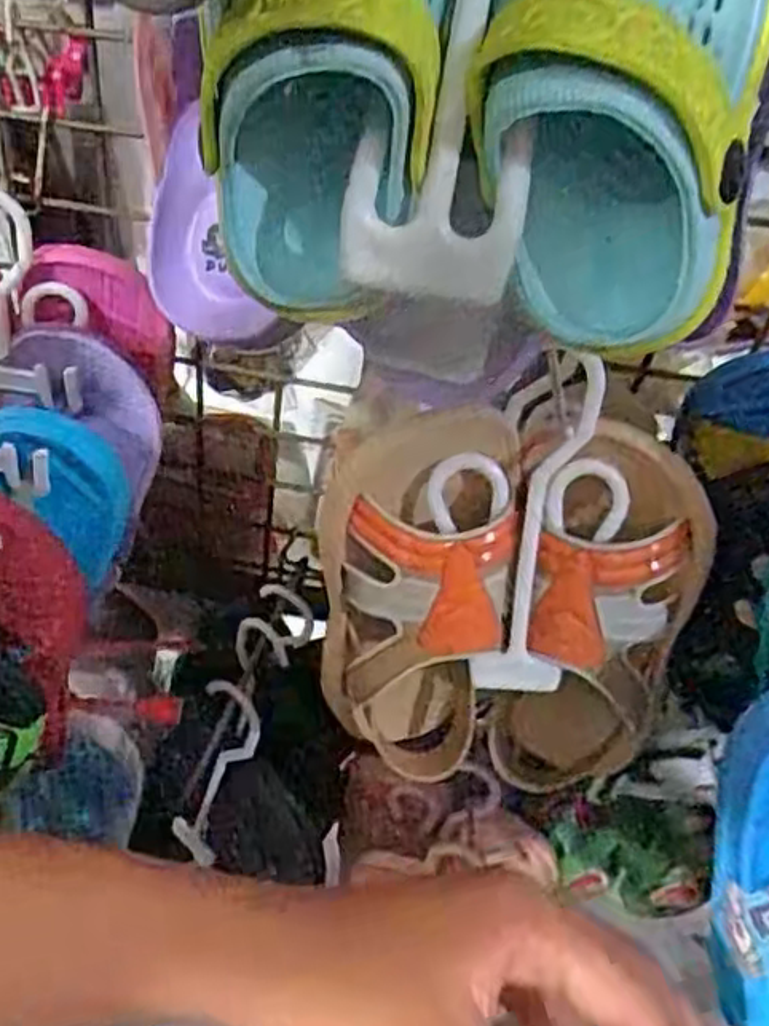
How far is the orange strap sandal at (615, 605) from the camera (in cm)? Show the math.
Edges: (646, 432), (548, 793)
Actual size ≈ 17.2 cm
Apparent size = sqrt((646 - 548)^2 + (793 - 432)^2) = 374 px
Focal length ≈ 930 px
Distance from the camera = focal length * actual size / apparent size = 930 * 17.2 / 374 = 42.8 cm
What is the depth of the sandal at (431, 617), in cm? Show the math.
Edges: (424, 412), (409, 778)
Actual size ≈ 17.2 cm
Apparent size = sqrt((424 - 409)^2 + (778 - 412)^2) = 366 px
Distance from the camera = focal length * actual size / apparent size = 930 * 17.2 / 366 = 43.7 cm
